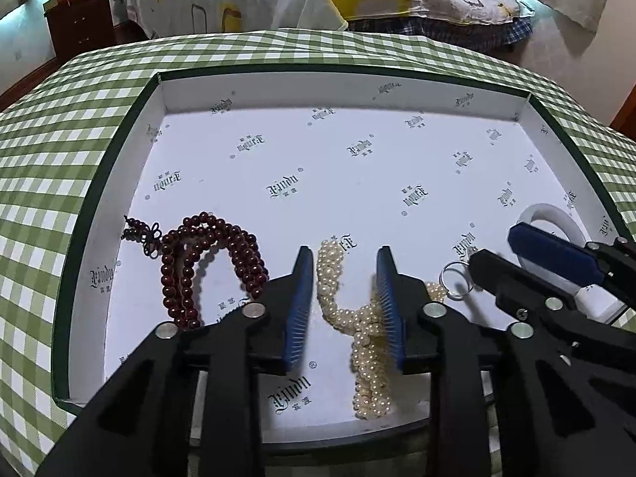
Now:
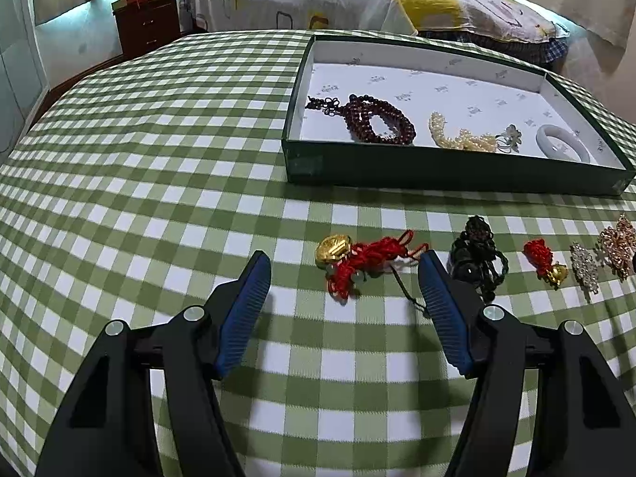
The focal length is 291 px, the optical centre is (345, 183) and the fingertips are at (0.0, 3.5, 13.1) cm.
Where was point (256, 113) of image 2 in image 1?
[46, 240]
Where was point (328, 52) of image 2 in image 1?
[183, 95]
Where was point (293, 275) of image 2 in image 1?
out of view
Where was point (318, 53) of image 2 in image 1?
[169, 99]
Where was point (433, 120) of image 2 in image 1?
[324, 257]
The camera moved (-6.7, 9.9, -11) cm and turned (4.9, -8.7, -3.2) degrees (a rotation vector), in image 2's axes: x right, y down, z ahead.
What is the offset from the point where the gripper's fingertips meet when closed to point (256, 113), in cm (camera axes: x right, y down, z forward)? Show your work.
In image 1: (46, 240)
Lens distortion: too large to triangulate
Depth by eye ≈ 23.7 cm
Right of the camera ≈ -7.6 cm
Down from the camera ≈ -6.0 cm
From the fingertips = (right, down, depth) - fingertips = (-7.6, -6.0, 23.7) - (0.0, 3.5, 13.1) = (-7.6, -9.5, 10.6) cm
If I closed now, would that point be between the fingertips? no
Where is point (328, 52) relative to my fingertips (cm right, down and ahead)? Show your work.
In image 1: (183, 95)
Lens distortion: too large to triangulate
Depth by eye ≈ 31.2 cm
Right of the camera ≈ -2.0 cm
Down from the camera ≈ -15.3 cm
From the fingertips = (right, down, depth) - fingertips = (-2.0, -15.3, 31.2) - (0.0, 3.5, 13.1) = (-2.0, -18.8, 18.1) cm
If I closed now, would that point be between the fingertips? no
